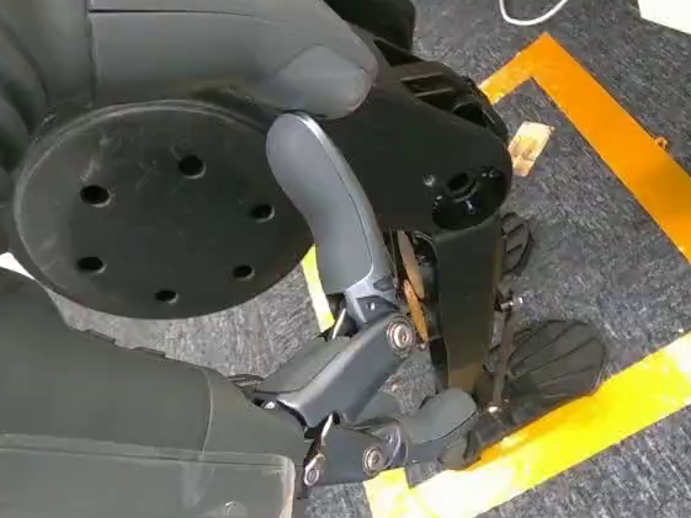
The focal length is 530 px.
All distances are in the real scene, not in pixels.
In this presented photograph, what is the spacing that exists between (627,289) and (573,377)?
0.125 meters

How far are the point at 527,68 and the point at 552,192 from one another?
262 mm

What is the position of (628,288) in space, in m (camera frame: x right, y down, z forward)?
(0.335, 0.035, 0.611)

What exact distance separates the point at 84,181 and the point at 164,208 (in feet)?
0.087

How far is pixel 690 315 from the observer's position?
55.7cm

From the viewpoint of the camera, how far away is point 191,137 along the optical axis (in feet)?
0.577

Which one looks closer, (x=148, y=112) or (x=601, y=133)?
(x=148, y=112)

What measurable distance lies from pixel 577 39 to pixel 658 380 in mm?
556

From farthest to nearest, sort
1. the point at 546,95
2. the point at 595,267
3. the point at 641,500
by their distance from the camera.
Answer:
the point at 546,95 > the point at 595,267 > the point at 641,500

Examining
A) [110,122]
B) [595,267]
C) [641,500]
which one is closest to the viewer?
[110,122]

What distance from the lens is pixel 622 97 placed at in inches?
28.67

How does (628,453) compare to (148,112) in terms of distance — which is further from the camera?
(628,453)

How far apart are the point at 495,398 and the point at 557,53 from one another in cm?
58.9

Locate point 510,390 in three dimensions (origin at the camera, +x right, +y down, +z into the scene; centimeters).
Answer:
(19.4, 15.5, 61.6)

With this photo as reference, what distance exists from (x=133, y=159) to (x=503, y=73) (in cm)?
84.3

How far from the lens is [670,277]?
1.927 ft

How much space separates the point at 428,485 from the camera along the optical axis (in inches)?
25.67

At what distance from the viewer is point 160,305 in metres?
0.226

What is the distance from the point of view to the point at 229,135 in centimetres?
18.0

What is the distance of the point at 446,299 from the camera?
1.296 feet

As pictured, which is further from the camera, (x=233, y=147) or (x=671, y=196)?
(x=671, y=196)

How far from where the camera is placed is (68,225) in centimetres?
18.7

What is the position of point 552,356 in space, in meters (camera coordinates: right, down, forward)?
(0.244, 0.115, 0.615)
